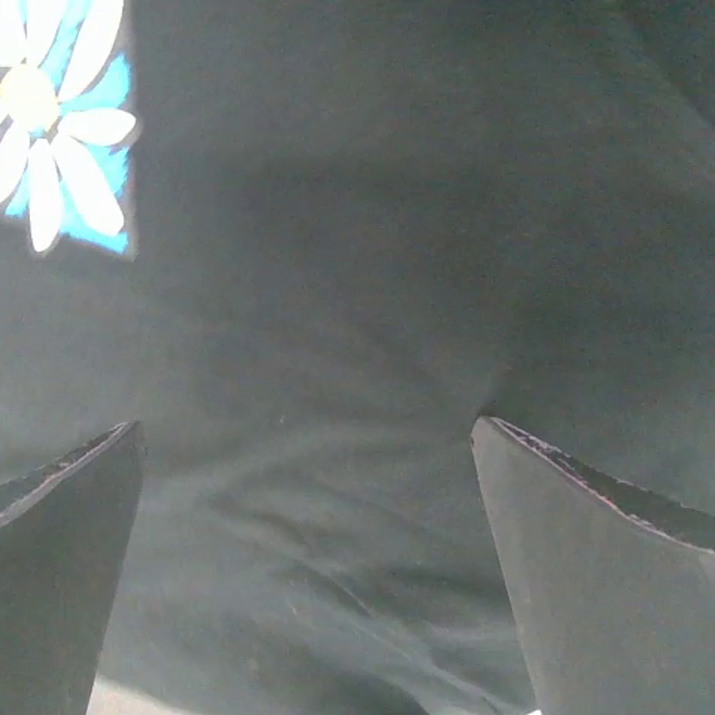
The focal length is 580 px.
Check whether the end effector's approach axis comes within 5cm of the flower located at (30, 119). No.
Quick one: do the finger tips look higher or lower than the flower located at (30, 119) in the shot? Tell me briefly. In the shot, the finger tips appear lower than the flower located at (30, 119).
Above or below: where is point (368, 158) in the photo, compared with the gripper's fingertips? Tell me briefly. In the photo, point (368, 158) is above the gripper's fingertips.
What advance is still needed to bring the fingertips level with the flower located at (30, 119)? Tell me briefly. Around 6.8cm forward.
